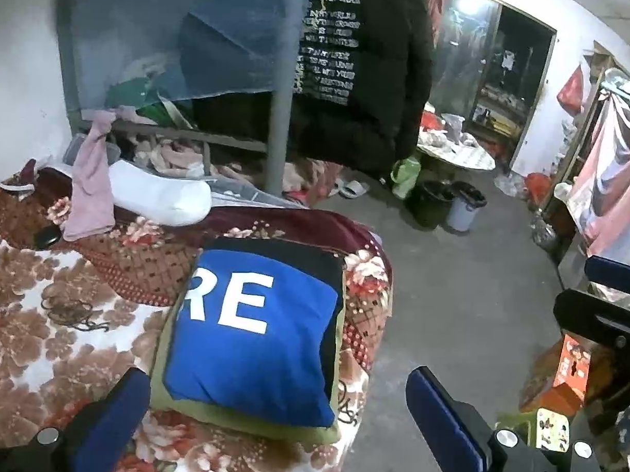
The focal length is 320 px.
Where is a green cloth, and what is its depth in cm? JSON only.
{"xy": [213, 414], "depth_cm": 45.2}
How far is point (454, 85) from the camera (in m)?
2.53
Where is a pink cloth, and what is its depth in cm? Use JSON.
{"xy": [92, 200], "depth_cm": 81.3}
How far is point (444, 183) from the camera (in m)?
1.96
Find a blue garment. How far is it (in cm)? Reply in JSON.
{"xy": [252, 318], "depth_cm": 49.2}
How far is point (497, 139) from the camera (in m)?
3.21
